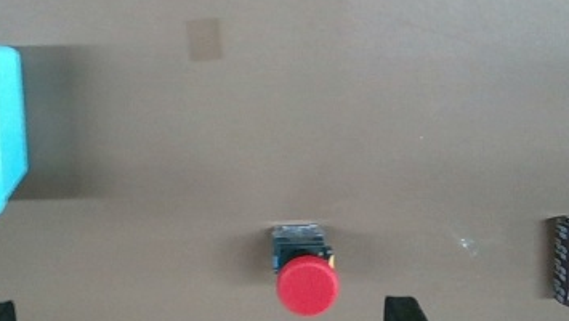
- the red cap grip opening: 37 mm.
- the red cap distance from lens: 379 mm.
